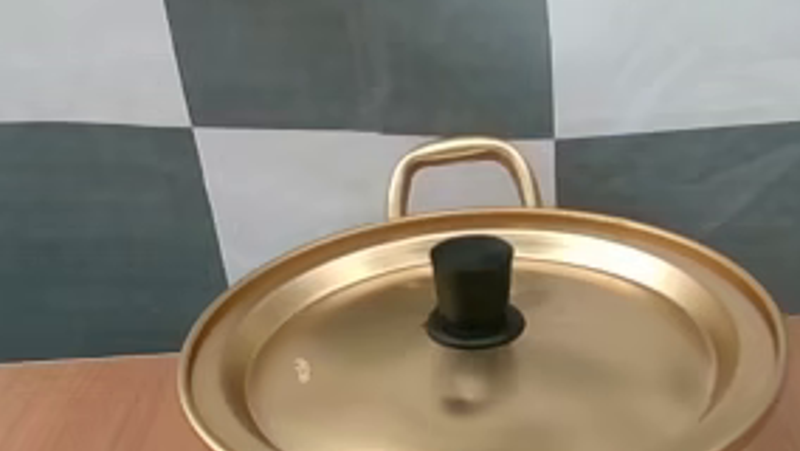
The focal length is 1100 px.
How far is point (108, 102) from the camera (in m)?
0.484
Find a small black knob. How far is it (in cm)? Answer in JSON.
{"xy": [471, 291], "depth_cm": 29.7}
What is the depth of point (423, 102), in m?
0.451
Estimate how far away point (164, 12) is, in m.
0.460
